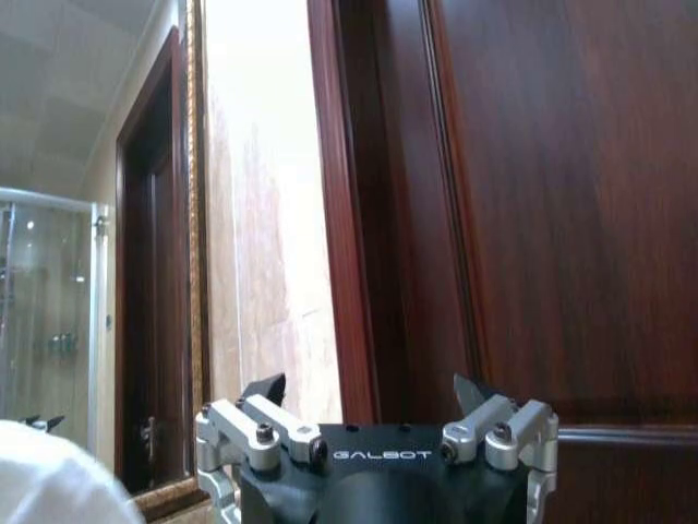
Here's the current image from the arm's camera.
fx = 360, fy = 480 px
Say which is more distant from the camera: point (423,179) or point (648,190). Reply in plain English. Looks like point (423,179).
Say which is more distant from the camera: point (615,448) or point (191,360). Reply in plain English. Looks like point (191,360).
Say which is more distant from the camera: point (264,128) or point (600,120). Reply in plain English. Looks like point (264,128).
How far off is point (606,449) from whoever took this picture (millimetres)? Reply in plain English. 443 millimeters, roughly.
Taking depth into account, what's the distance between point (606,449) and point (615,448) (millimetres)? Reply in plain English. Estimated: 9 millimeters.
